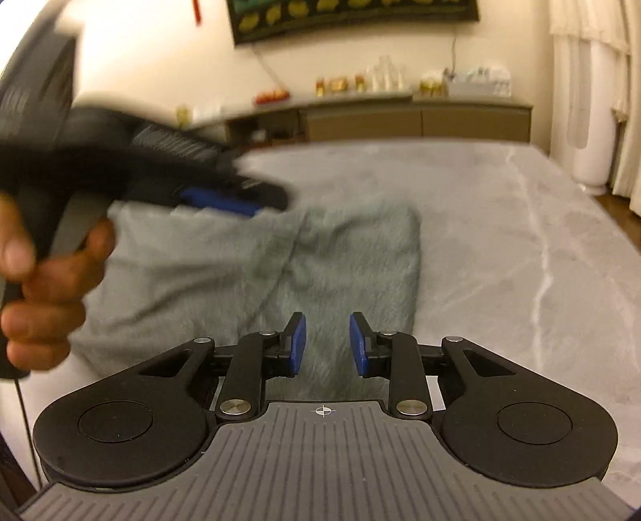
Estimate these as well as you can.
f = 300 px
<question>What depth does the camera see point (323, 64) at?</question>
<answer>1.46 m.</answer>
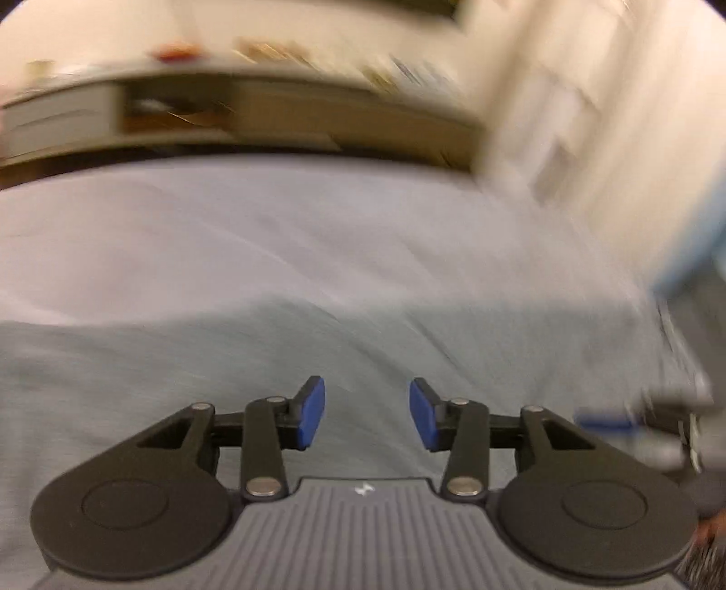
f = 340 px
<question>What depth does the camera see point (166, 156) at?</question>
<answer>1.10 m.</answer>
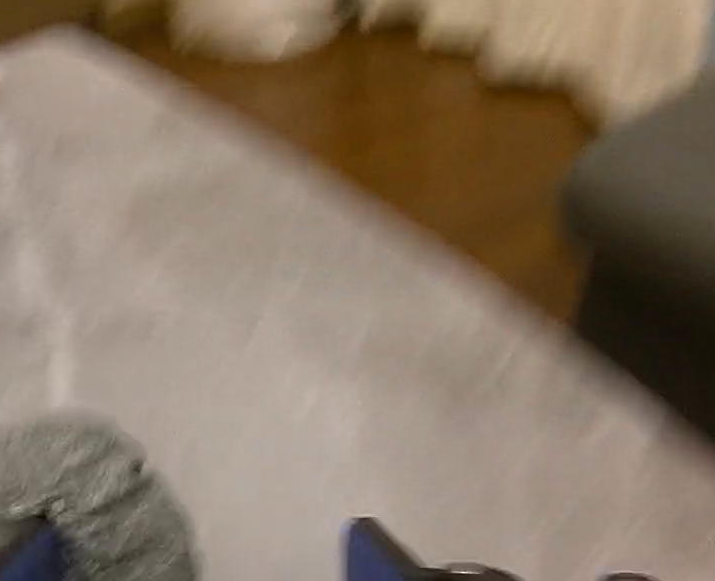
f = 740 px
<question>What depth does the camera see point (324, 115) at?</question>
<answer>1.51 m.</answer>
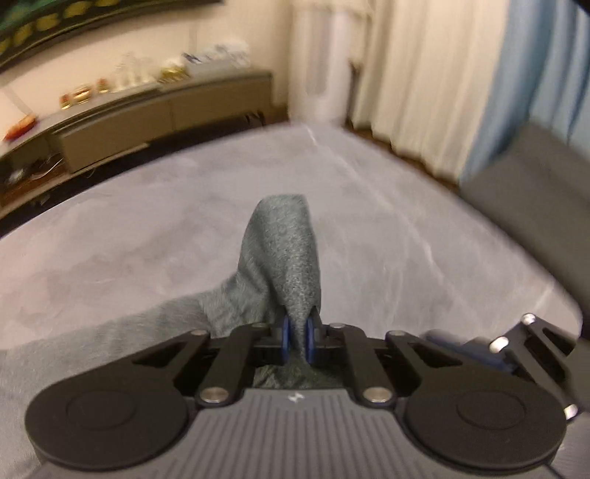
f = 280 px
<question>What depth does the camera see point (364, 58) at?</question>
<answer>1.36 m.</answer>
